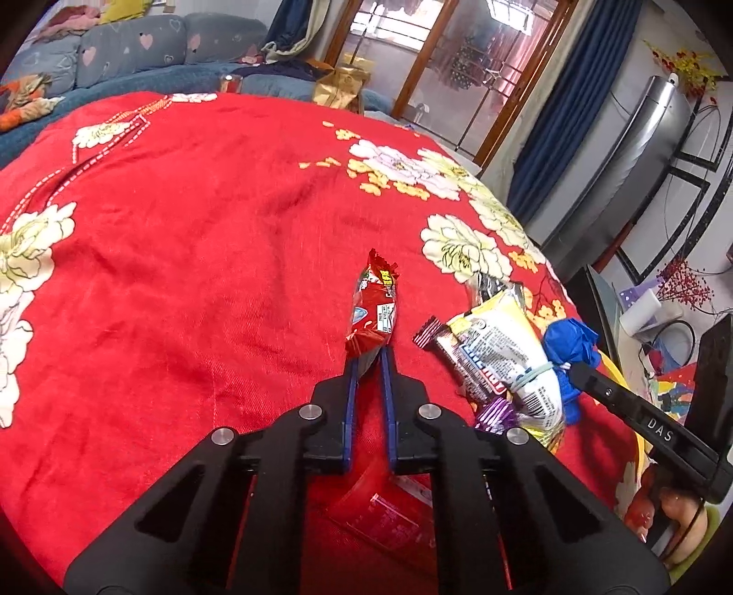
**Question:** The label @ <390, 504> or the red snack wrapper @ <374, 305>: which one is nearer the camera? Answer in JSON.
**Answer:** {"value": "label"}

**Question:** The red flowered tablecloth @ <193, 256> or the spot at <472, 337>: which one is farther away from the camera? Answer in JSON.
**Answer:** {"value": "spot at <472, 337>"}

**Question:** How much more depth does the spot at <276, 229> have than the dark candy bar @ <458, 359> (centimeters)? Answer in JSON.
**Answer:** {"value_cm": 2.5}

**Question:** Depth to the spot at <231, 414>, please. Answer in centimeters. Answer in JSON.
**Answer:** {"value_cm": 10.1}

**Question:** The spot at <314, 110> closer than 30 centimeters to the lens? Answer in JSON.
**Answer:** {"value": false}

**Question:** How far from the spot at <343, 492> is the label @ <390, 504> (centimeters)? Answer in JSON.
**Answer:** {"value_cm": 2.2}

